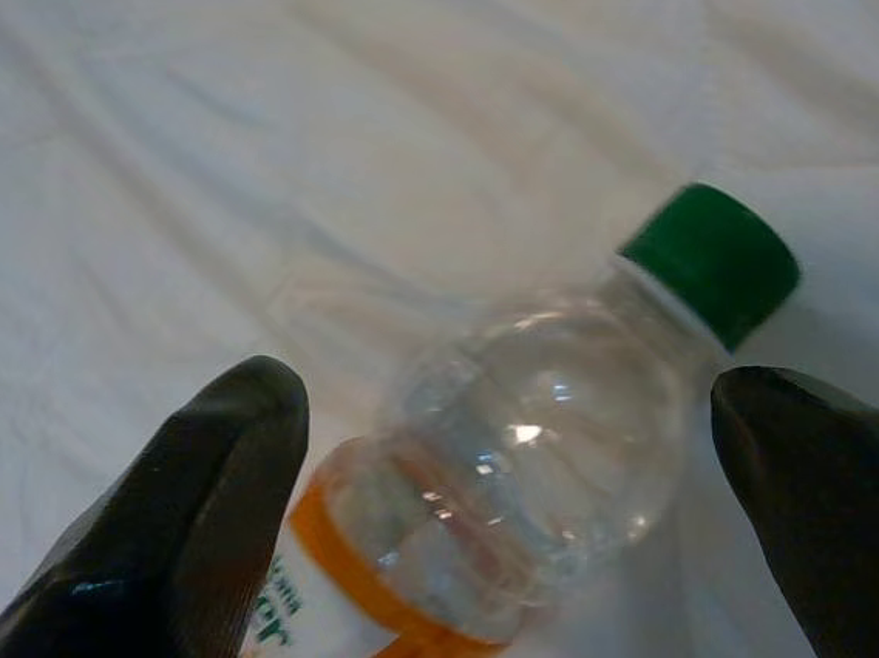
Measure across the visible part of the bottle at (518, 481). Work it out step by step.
Physical size ≈ 6.1 cm
Edge pixels: (421, 357), (588, 569)
Apparent size = √((588 − 421)² + (569 − 357)²) = 270 px
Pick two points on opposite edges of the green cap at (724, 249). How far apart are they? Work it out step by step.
Physical size ≈ 2.2 cm
Edge pixels: (681, 297), (756, 214)
Apparent size = √((756 − 681)² + (297 − 214)²) = 112 px
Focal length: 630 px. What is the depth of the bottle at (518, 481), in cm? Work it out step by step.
Distance = focal length × physical size / apparent size = 630 × 6.1 / 270 = 14.2 cm
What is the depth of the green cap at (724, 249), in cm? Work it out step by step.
Distance = focal length × physical size / apparent size = 630 × 2.2 / 112 = 12.4 cm
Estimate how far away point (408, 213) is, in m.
0.16
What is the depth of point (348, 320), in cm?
16.6
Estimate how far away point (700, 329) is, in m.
0.12
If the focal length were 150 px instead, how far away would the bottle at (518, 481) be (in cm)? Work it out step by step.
Distance = focal length × physical size / apparent size = 150 × 6.1 / 270 = 3.4 cm
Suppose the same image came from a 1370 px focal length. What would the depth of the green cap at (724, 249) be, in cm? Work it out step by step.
Distance = focal length × physical size / apparent size = 1370 × 2.2 / 112 = 26.9 cm
